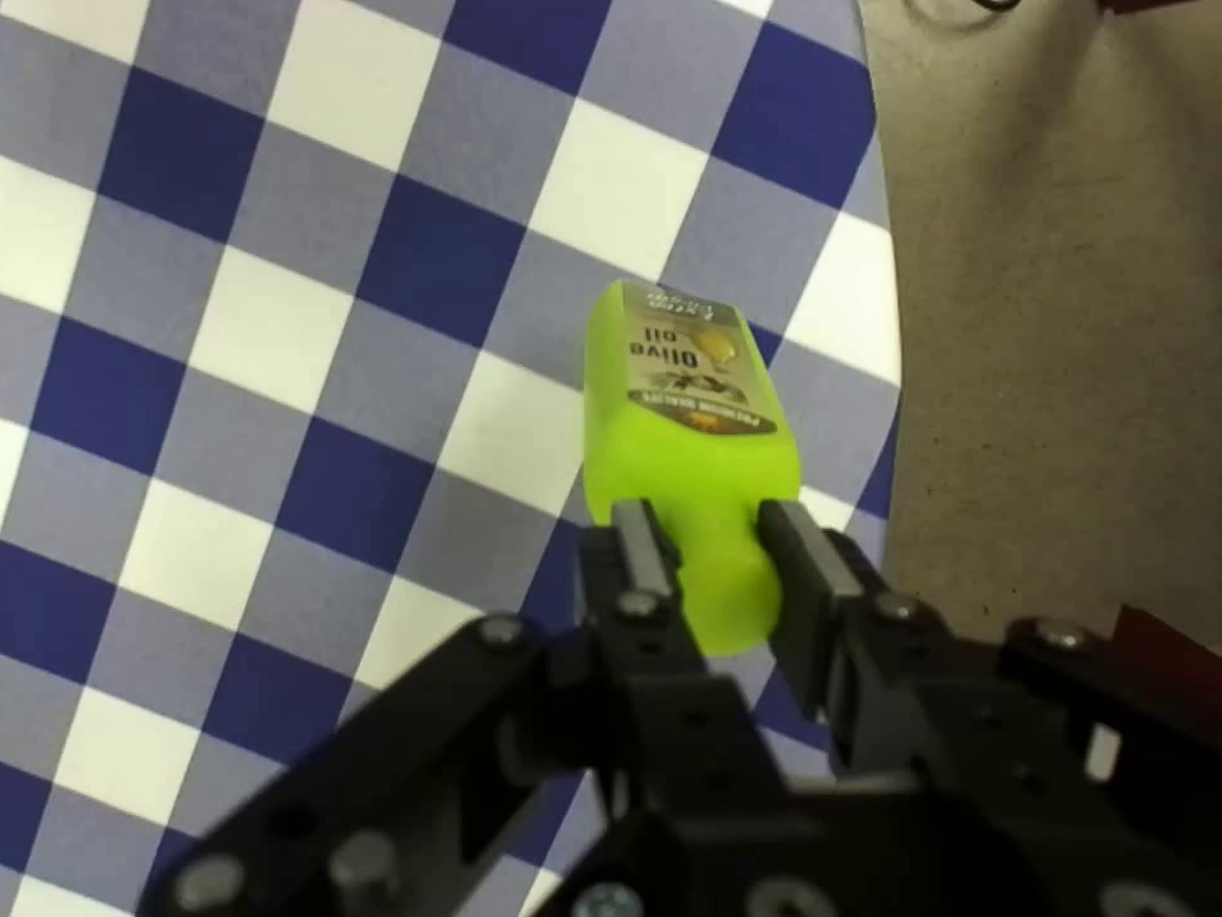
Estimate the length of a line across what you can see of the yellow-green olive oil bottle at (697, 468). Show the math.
Actual span ~ 4.0 cm
Edge pixels: (582, 464), (800, 472)
Span in pixels = sqrt((800 - 582)**2 + (472 - 464)**2) = 218 px
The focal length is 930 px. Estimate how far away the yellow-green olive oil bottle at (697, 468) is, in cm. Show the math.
Depth = focal length * actual span / span in pixels = 930 * 4.0 / 218 = 17.1 cm
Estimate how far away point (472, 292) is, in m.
0.292
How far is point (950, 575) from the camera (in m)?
1.080
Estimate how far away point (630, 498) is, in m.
0.167
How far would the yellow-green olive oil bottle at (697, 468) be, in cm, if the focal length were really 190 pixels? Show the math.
Depth = focal length * actual span / span in pixels = 190 * 4.0 / 218 = 3.5 cm
